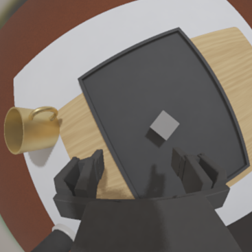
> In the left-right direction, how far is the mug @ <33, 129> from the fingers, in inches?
7.0 inches to the left
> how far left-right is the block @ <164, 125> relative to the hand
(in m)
0.042 meters to the right
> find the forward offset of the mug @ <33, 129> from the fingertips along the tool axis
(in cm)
5.4 centimeters
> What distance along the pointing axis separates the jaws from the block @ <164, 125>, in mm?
53 millimeters
